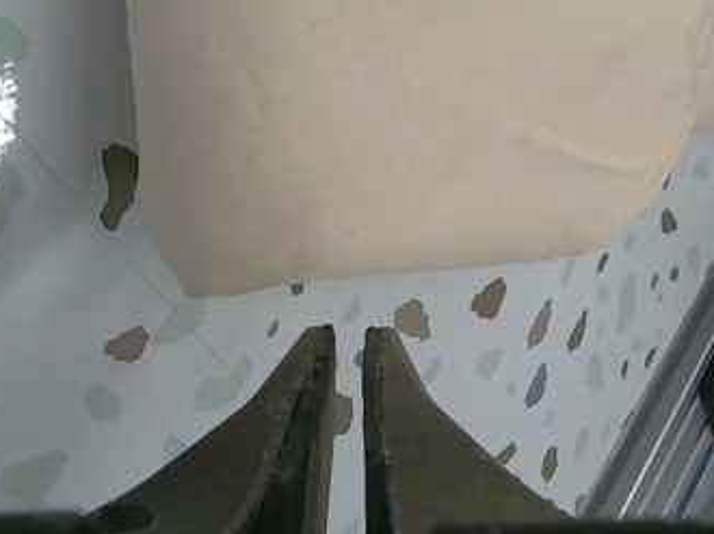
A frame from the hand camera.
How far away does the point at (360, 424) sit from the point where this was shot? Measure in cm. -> Approx. 27.0 cm
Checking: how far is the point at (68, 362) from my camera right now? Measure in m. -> Approx. 0.195 m
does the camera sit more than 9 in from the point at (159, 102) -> No
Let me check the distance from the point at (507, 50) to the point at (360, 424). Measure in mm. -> Approx. 127 mm
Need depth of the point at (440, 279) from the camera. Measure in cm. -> Approx. 28.3 cm
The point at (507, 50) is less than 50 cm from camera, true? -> Yes
